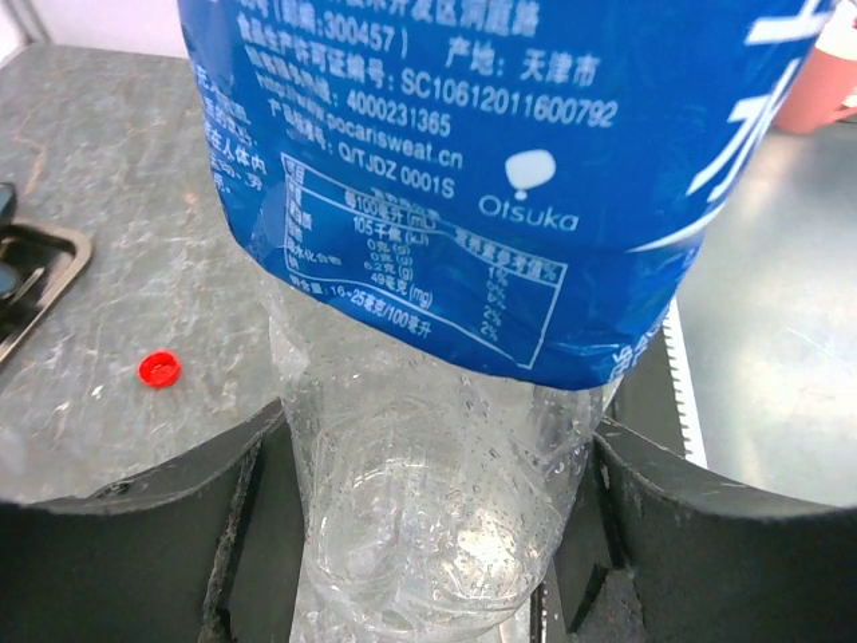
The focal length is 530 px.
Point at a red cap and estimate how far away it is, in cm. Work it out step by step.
Pixel: (158, 371)
Opposite edges: (138, 369), (180, 369)
Apparent size = 180 - 138 = 42 px
Real size ≈ 3.2 cm
Distance = focal length × real size / apparent size = 530 × 3.2 / 42 = 40.4 cm
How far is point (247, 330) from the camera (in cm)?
45.7
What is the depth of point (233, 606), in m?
0.08
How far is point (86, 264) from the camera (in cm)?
48.6
